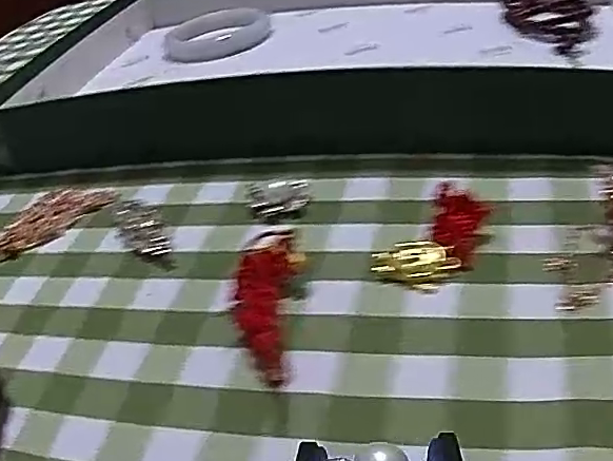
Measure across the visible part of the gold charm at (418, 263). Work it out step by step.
Real size ≈ 2.6 cm
Endpoints: (371, 263), (459, 263)
Apparent size = 459 - 371 = 88 px
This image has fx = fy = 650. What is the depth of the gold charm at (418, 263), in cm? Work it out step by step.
Distance from the camera = focal length · real size / apparent size = 650 · 2.6 / 88 = 19.2 cm
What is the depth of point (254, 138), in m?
0.250
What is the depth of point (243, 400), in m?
0.163
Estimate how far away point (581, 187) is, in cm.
22.1
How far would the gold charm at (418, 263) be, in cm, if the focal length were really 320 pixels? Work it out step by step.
Distance from the camera = focal length · real size / apparent size = 320 · 2.6 / 88 = 9.5 cm
